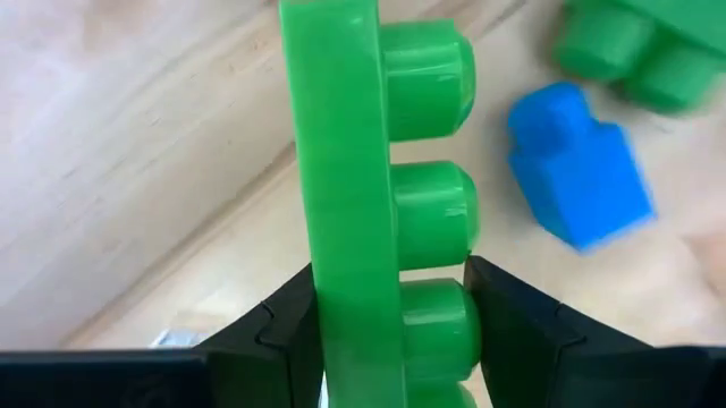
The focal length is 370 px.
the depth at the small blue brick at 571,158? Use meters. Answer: 0.132 meters
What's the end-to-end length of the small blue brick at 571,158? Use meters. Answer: 0.061 meters
